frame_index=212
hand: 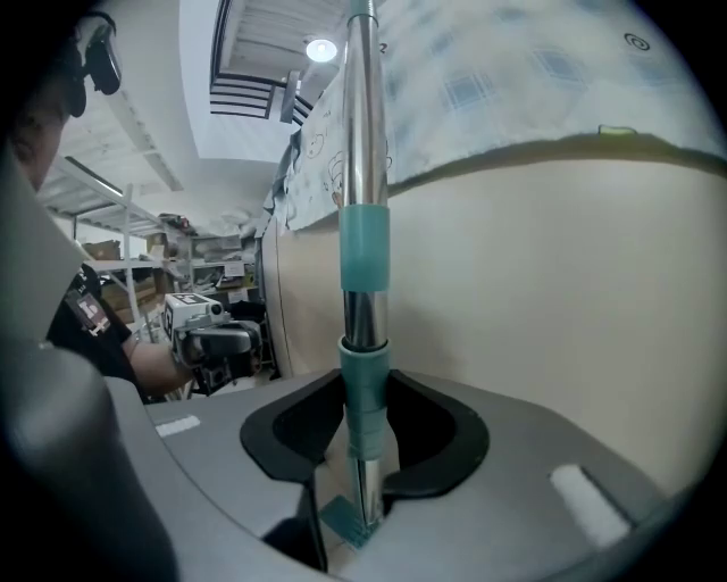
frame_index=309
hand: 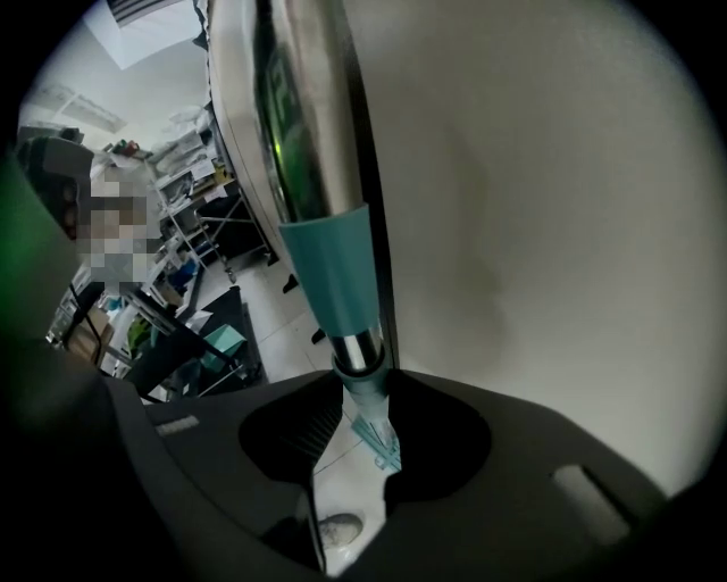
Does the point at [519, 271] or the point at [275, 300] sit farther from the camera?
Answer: Seen from the camera, of the point at [519, 271] and the point at [275, 300] the further one is the point at [275, 300].
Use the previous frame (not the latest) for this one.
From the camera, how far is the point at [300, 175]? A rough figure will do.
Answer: Seen from the camera, the point at [300, 175] lies at a depth of 41 centimeters.
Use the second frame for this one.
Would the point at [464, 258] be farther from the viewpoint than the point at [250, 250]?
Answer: no
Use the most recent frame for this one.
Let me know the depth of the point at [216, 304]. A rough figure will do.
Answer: The point at [216, 304] lies at roughly 119 centimeters from the camera.
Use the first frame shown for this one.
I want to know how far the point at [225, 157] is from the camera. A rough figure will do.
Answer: Along the camera's viewing axis, the point at [225, 157] is 130 centimeters out.
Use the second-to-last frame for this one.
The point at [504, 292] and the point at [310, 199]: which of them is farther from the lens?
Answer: Of the point at [504, 292] and the point at [310, 199], the one sitting further away is the point at [310, 199].
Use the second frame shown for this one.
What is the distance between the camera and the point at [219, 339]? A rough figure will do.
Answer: The point at [219, 339] sits 82 centimeters from the camera.
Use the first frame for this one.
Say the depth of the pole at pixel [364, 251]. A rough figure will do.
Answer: The estimated depth of the pole at pixel [364, 251] from the camera is 9 centimeters.
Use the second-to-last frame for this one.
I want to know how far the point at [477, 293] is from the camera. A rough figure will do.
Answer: The camera sees the point at [477, 293] at a depth of 13 centimeters.
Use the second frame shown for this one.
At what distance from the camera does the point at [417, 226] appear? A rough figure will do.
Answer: The point at [417, 226] has a depth from the camera of 9 centimeters.
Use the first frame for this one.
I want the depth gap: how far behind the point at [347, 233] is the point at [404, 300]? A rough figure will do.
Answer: Seen from the camera, the point at [404, 300] lies further off than the point at [347, 233] by about 11 centimeters.
